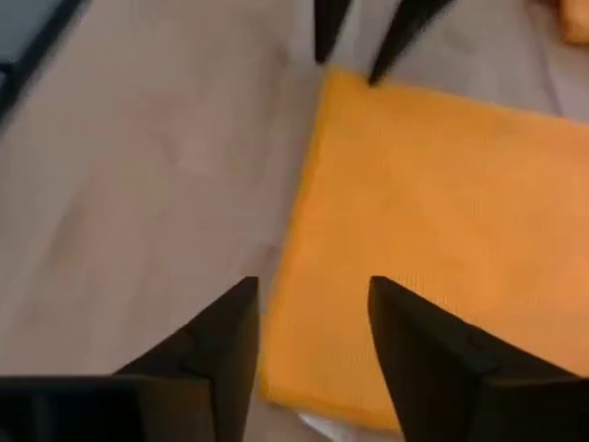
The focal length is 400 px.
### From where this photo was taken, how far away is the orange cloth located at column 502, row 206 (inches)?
8.5

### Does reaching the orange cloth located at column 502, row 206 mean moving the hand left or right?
right

